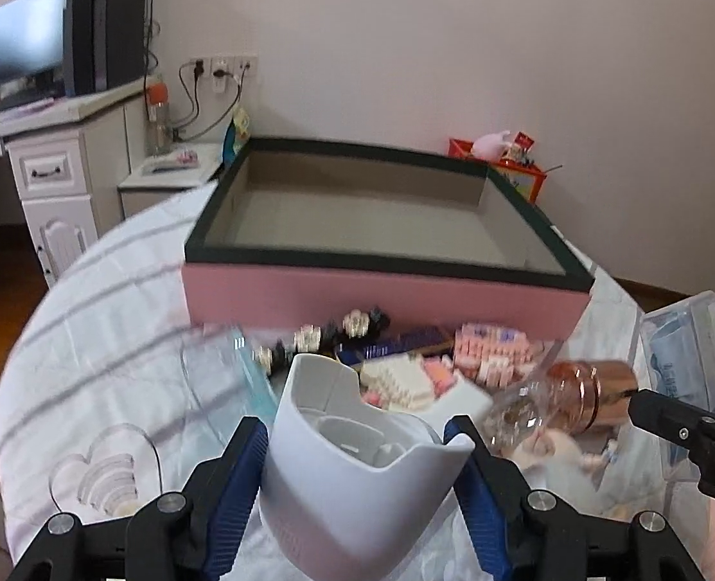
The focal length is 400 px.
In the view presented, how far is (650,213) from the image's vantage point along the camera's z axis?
157.2 cm

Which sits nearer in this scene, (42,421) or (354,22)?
(42,421)

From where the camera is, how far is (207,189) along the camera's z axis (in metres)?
0.400

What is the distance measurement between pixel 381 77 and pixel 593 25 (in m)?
0.899

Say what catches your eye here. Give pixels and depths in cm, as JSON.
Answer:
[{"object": "white plastic holder", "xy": [354, 490], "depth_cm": 7.7}, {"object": "pink box", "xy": [379, 259], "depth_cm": 22.9}, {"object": "striped tablecloth", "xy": [103, 299], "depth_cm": 24.2}]

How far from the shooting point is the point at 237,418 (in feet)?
0.621

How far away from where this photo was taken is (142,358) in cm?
20.8

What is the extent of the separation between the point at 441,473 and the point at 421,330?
17.7 cm

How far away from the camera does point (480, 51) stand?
1191mm

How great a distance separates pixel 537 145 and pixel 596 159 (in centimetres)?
31.4

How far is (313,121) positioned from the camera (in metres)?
1.338

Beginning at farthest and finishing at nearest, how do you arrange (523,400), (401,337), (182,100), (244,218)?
(182,100) > (244,218) > (401,337) > (523,400)

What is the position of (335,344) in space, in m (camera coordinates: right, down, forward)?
(-0.013, 0.031, 0.226)

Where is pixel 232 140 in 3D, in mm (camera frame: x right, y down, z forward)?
(-398, -491, 1174)

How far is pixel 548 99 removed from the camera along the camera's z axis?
1.290 meters

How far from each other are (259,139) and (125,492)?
14.10 inches

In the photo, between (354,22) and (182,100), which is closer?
(354,22)

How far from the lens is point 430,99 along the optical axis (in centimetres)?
130.5
